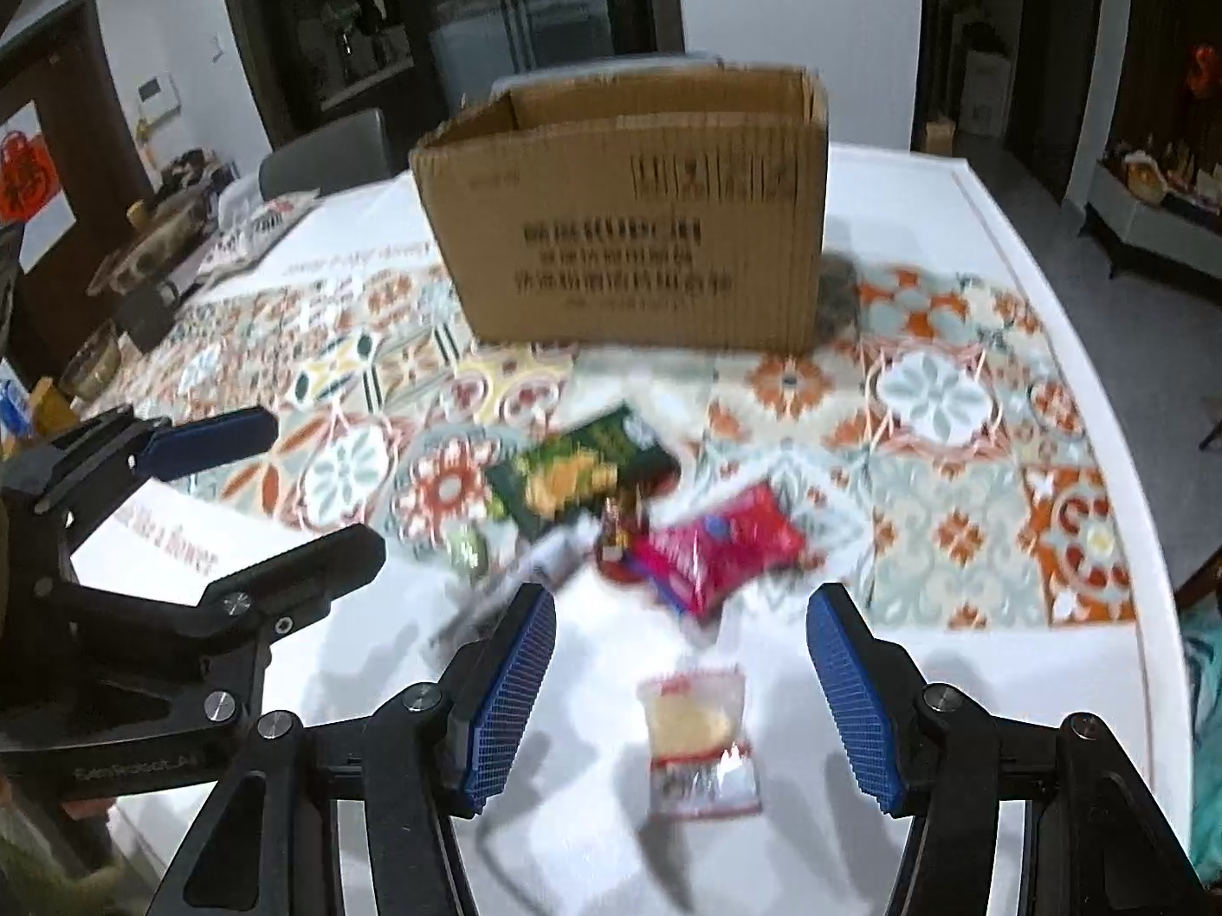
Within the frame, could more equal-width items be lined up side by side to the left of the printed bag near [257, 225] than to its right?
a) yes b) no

b) no

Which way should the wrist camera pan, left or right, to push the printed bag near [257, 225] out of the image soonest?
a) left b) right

b) right

